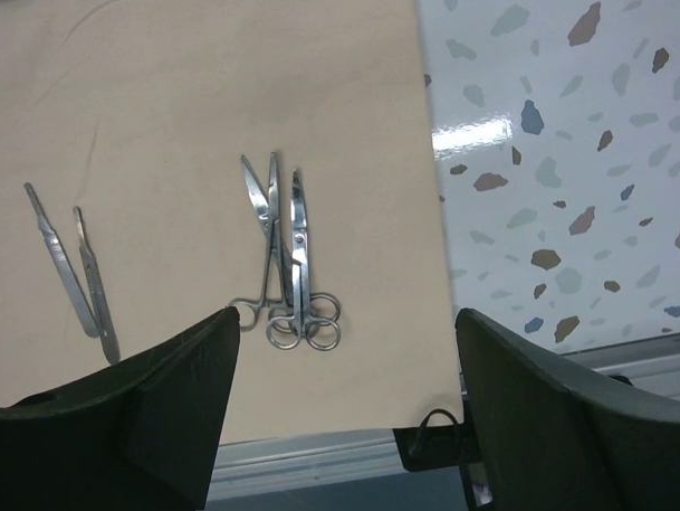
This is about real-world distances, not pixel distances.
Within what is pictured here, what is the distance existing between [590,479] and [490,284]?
26.3 cm

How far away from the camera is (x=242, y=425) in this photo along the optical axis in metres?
0.38

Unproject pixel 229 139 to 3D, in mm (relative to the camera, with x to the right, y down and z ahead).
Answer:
(-68, -71, 272)

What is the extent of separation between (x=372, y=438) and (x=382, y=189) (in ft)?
0.77

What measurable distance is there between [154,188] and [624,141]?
0.980 feet

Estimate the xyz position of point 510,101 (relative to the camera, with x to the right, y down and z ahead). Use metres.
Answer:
(0.102, -0.092, 0.259)

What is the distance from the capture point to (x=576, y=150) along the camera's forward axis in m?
0.27

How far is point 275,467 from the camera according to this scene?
0.41 metres

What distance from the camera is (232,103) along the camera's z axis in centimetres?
26.2

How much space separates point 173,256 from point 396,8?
0.21 meters

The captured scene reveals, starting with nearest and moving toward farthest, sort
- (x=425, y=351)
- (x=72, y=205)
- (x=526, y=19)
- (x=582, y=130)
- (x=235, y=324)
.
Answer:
(x=235, y=324) → (x=526, y=19) → (x=582, y=130) → (x=72, y=205) → (x=425, y=351)

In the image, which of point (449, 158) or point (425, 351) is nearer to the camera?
point (449, 158)

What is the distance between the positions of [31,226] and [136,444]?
290 mm

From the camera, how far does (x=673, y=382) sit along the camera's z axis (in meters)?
0.35

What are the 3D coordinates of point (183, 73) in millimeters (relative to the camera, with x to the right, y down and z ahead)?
(-89, -104, 255)

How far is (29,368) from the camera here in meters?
0.36

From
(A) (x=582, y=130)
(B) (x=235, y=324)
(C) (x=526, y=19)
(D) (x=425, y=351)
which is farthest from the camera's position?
(D) (x=425, y=351)

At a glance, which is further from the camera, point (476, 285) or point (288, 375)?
point (288, 375)

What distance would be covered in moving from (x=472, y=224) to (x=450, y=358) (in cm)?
11.3

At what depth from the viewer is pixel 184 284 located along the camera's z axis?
1.052 ft

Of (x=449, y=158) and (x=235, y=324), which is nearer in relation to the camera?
(x=235, y=324)

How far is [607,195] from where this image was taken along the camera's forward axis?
283 mm

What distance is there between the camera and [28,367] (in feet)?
1.19
